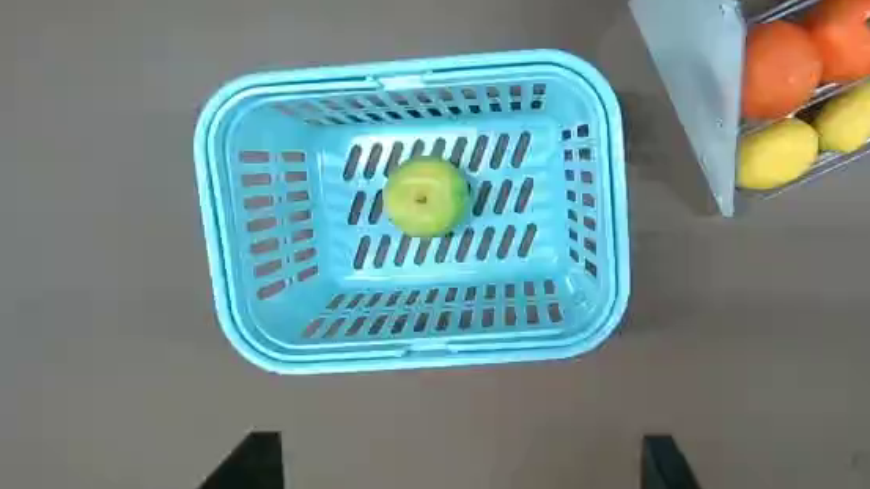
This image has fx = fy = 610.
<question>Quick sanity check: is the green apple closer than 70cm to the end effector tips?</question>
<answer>yep</answer>
